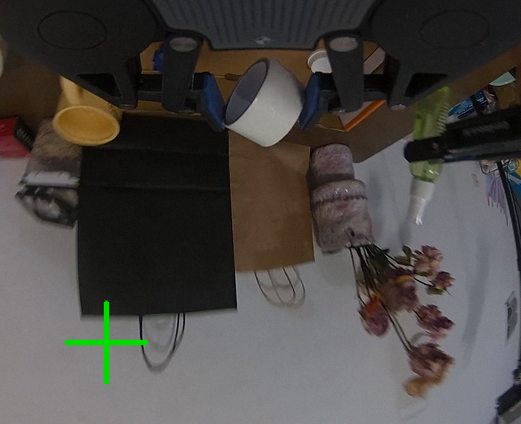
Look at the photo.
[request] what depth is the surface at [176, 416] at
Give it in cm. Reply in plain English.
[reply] Its depth is about 41.2 cm.
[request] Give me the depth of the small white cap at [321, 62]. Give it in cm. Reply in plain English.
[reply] Somewhere near 31.9 cm.
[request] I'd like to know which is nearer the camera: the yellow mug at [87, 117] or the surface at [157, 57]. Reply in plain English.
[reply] Looks like the surface at [157, 57].
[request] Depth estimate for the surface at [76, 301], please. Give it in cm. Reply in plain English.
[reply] Its depth is about 39.9 cm.
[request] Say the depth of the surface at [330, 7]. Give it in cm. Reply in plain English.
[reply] The depth is 4.0 cm.
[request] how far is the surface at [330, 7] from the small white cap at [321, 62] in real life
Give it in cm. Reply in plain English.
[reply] I get 32.7 cm.
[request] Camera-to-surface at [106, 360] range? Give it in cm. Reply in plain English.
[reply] The surface at [106, 360] sits about 39.1 cm away.
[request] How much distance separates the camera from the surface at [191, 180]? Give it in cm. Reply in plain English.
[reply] Its depth is about 43.7 cm.
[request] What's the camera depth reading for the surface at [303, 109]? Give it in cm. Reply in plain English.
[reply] Roughly 11.9 cm.
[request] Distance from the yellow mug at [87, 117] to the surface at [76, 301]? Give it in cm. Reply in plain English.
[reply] 32.3 cm or so.
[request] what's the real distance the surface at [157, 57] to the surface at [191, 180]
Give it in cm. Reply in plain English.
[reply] roughly 21.4 cm
